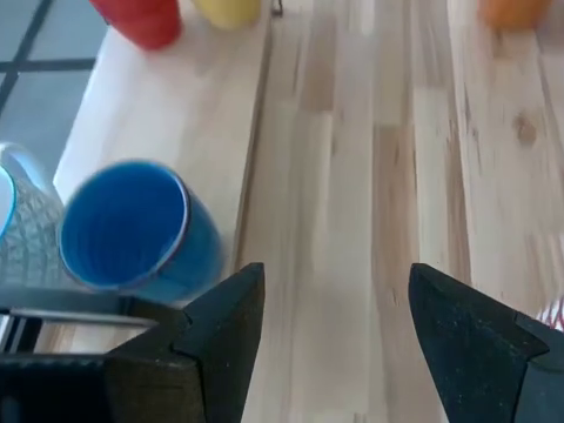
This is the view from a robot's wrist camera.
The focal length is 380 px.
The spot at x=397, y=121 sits 39.9 centimeters from the camera.
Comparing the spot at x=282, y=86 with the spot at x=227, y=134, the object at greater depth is the spot at x=282, y=86.
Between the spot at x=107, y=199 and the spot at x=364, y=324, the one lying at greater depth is the spot at x=364, y=324.
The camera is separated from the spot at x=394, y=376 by 30.5 centimeters.
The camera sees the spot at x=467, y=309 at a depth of 7.4 centimeters.
